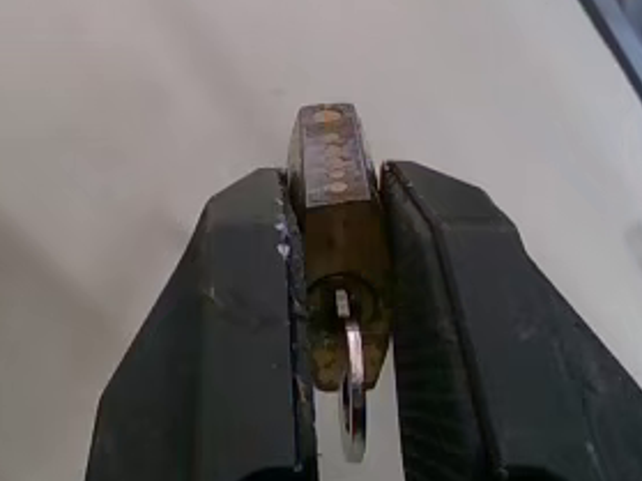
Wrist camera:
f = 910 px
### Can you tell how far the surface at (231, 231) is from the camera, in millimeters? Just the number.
81

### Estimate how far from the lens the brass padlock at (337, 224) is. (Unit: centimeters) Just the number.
9.5

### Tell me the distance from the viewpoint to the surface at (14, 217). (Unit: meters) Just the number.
0.108

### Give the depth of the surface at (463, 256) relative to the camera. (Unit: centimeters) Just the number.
7.8

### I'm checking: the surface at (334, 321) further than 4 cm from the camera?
Yep

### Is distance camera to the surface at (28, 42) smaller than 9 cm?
Nope

